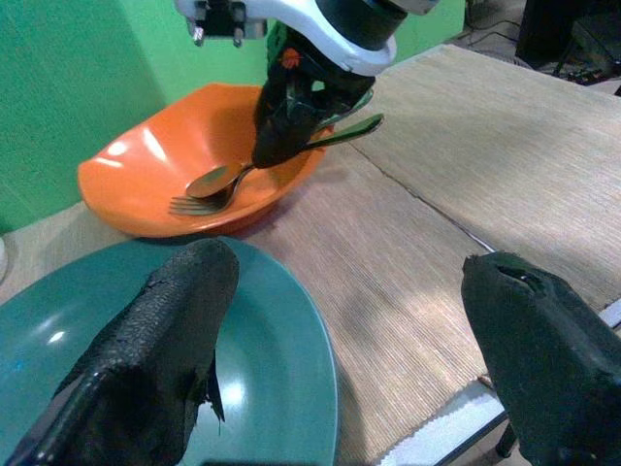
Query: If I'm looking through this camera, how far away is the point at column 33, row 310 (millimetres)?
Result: 244 millimetres
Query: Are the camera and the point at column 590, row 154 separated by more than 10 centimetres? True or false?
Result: true
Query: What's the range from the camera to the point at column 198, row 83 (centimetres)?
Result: 36.0 centimetres
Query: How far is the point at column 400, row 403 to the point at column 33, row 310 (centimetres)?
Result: 22.5 centimetres
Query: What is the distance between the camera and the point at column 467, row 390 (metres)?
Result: 0.194 metres
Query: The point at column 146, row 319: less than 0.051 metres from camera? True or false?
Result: false
